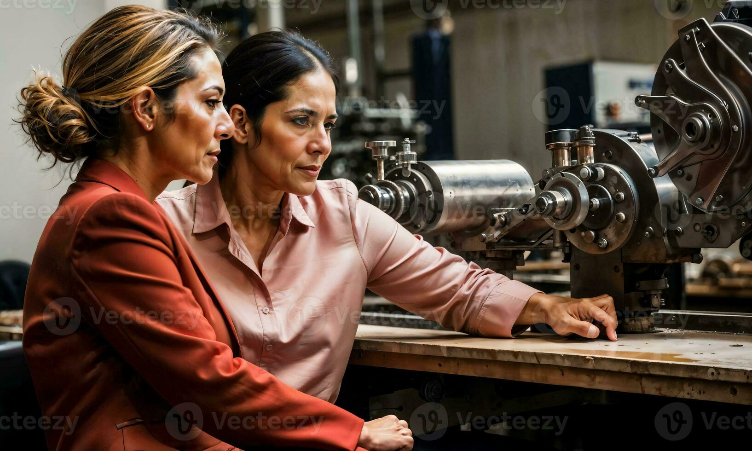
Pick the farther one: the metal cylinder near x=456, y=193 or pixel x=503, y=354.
metal cylinder near x=456, y=193
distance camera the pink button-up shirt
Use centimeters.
243
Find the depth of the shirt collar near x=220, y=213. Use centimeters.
240
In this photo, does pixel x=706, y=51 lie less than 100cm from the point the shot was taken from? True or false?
false
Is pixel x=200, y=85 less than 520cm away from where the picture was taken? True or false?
true
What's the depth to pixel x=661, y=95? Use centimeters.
232
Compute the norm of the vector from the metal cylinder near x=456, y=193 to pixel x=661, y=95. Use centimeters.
54
